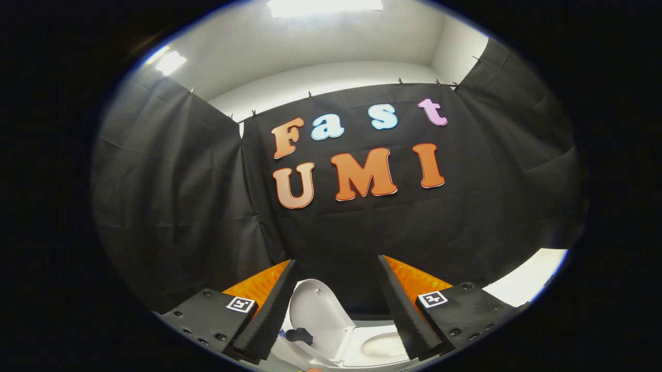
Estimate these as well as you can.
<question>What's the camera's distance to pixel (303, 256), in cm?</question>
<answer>~108.6 centimeters</answer>
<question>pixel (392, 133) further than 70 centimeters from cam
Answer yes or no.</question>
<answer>Yes</answer>
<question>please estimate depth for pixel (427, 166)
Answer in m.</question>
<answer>~0.989 meters</answer>
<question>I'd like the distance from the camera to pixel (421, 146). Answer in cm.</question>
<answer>~100.7 centimeters</answer>
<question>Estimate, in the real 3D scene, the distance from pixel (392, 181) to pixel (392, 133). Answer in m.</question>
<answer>~0.391 meters</answer>
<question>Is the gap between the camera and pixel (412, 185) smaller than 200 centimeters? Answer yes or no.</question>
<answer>Yes</answer>
